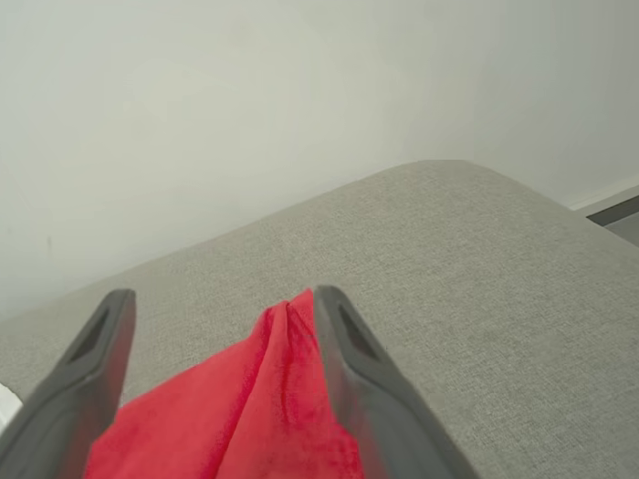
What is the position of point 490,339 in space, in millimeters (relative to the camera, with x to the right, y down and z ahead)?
(103, 62, 286)

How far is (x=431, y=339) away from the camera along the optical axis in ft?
0.953

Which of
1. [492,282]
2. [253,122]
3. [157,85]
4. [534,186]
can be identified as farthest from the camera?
[534,186]

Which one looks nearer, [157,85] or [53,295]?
[157,85]

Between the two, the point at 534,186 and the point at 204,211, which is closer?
the point at 204,211

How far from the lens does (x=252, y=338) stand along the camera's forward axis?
0.858 ft

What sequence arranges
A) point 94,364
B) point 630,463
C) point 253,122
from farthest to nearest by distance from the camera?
point 253,122
point 630,463
point 94,364

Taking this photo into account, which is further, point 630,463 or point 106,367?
point 630,463

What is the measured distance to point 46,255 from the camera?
0.544 meters

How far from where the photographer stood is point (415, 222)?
0.409 meters

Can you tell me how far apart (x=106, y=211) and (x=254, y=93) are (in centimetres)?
23.7

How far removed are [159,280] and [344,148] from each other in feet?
1.061

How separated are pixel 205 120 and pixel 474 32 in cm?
34.4

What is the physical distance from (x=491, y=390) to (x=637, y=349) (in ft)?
0.278

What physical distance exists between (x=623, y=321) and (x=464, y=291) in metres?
0.089

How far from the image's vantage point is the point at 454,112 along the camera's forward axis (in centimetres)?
64.7

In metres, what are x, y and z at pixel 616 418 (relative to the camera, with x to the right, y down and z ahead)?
(0.148, 0.090, 0.237)

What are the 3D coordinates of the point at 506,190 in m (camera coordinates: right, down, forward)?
(0.166, -0.043, 0.443)

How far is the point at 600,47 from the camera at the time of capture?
2.192 feet

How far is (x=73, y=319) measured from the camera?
37.4 cm

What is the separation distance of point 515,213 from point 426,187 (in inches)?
3.37

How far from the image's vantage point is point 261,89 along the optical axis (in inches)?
21.74

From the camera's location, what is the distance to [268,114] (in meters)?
0.567
